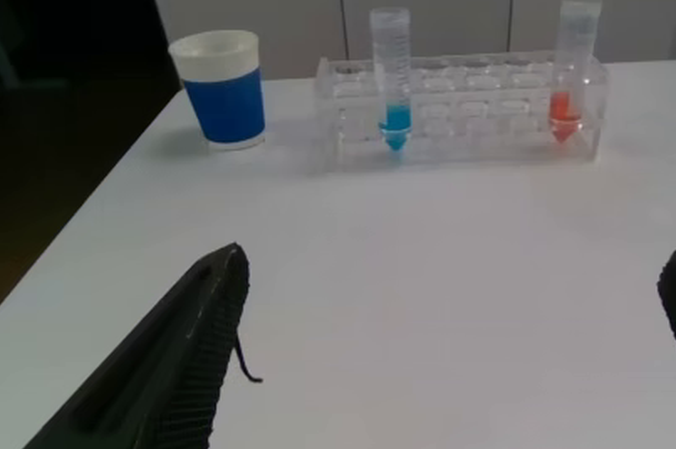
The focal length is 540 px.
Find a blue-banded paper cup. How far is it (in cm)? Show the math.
Location: (217, 54)
Edge pixels: (212, 32), (222, 148)
Size in pixels = √((222 - 212)² + (148 - 32)²) = 116 px
Real size ≈ 10.3 cm
Distance = focal length × real size / size in pixels = 540 × 10.3 / 116 = 47.9 cm
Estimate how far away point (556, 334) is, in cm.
31.2
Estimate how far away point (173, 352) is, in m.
0.083
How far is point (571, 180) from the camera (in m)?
0.447
